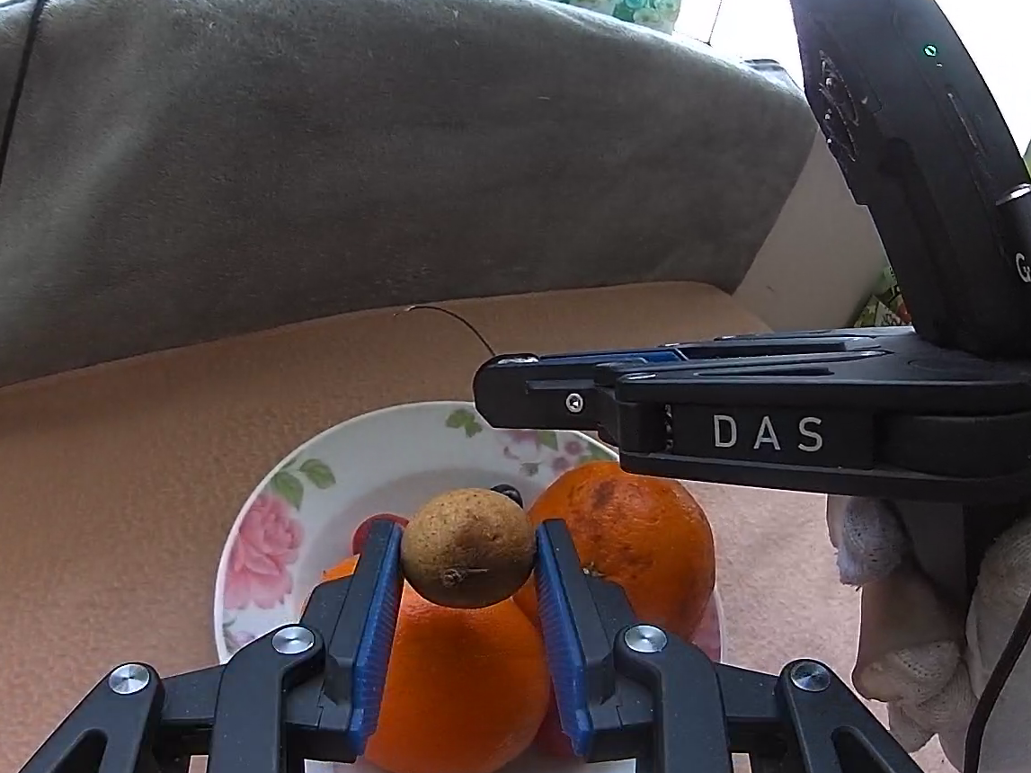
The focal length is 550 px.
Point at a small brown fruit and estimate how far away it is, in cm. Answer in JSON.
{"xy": [467, 552], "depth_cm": 10.4}
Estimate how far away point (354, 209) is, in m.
0.241
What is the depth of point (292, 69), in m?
0.183
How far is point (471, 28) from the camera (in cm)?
20.7
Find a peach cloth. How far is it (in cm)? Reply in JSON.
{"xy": [38, 584], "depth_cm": 16.1}
